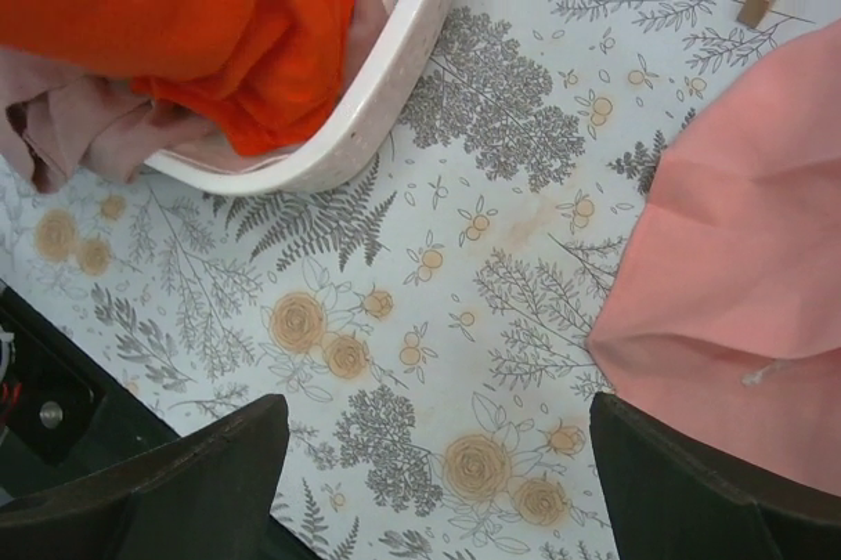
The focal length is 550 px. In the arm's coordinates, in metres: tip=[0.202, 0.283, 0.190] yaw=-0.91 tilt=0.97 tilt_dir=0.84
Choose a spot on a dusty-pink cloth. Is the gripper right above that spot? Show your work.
Dusty-pink cloth: pixel (739, 328)
Where the gripper would land: (519, 392)
Error right in the image ≈ 0.105 m
Error up in the image ≈ 0.030 m
Image right, in the arm's axes = (cos(yaw), sin(yaw)) = (cos(-0.91), sin(-0.91)) = (0.614, -0.790)
Image up, in the arm's axes = (-sin(yaw), cos(yaw)) = (0.790, 0.614)
Move = error right × image right + error up × image up = 0.105 × (0.614, -0.790) + 0.030 × (0.790, 0.614) = (0.088, -0.065) m
Goal = tip + move = (0.202, 0.283) + (0.088, -0.065) = (0.290, 0.218) m
Distance to move = √(0.088² + (-0.065)²) = 0.109 m
Lined up (within 0.02 m)? 0.109 ≥ 0.02, so no
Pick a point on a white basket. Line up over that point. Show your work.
White basket: pixel (361, 123)
Where the gripper would land: (519, 392)
Error right in the image ≈ -0.072 m
Error up in the image ≈ 0.139 m
Image right, in the arm's axes = (cos(yaw), sin(yaw)) = (cos(-0.91), sin(-0.91)) = (0.614, -0.790)
Image up, in the arm's axes = (-sin(yaw), cos(yaw)) = (0.790, 0.614)
Move = error right × image right + error up × image up = -0.072 × (0.614, -0.790) + 0.139 × (0.790, 0.614) = (0.066, 0.142) m
Goal = tip + move = (0.202, 0.283) + (0.066, 0.142) = (0.268, 0.425) m
Distance to move = √(0.066² + 0.142²) = 0.157 m
Lined up already (within 0.02 m)? 0.157 ≥ 0.02, so no
